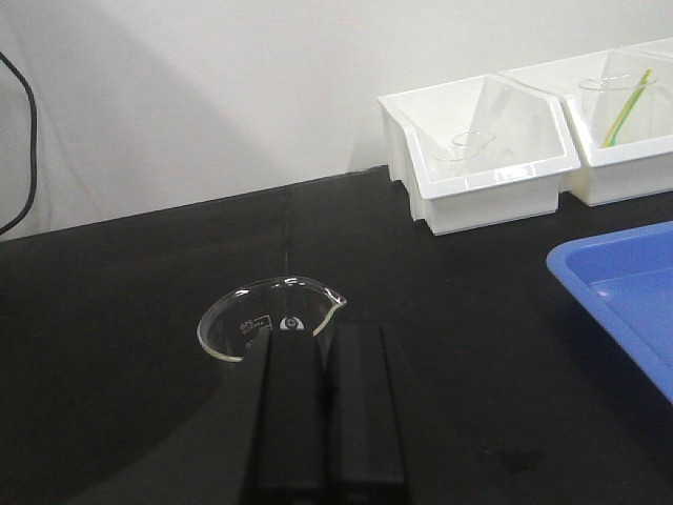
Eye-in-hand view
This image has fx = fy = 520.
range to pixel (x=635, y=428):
29.6 centimetres
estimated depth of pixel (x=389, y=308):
44.5 centimetres
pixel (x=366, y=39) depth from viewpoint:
71.4 centimetres
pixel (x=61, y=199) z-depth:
77.2 centimetres
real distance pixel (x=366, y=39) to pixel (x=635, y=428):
57.5 centimetres
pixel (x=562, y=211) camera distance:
54.2 centimetres
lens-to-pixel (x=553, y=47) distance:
73.6 centimetres
